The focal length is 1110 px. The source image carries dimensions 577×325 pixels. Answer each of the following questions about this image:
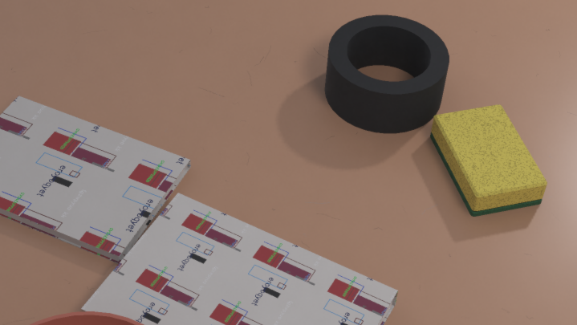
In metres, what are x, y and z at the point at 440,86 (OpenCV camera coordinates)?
(0.134, -0.067, 0.978)

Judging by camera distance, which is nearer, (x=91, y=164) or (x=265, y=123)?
(x=91, y=164)

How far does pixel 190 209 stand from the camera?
890mm

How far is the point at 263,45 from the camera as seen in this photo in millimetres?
1063

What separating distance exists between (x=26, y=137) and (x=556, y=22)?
532 mm

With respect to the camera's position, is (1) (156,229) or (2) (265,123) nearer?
(1) (156,229)

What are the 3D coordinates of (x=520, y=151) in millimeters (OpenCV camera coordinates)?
(197, -10, 942)

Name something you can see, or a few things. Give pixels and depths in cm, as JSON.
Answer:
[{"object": "sponge", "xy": [487, 160], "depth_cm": 93.2}, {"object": "book", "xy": [66, 178], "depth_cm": 91.8}]

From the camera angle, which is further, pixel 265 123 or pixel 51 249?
pixel 265 123

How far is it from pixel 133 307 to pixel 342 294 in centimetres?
15.6

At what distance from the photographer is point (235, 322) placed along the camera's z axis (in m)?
0.815

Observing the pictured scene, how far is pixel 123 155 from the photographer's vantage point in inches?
36.99

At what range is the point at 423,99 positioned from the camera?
0.968 metres

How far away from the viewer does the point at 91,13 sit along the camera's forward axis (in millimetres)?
1084

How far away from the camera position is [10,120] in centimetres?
96.2

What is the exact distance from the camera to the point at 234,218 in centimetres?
88.5

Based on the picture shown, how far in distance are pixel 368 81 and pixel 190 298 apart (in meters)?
0.261

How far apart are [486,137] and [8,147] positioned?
1.341 feet
